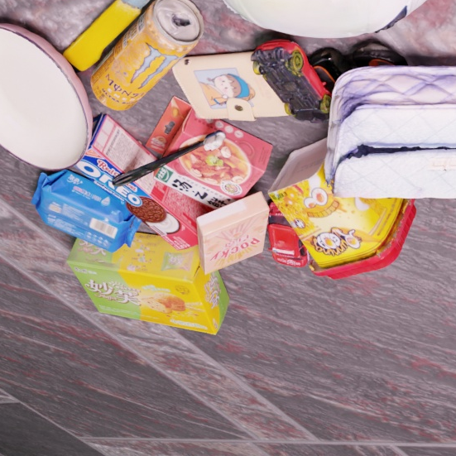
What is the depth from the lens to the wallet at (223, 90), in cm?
78.8
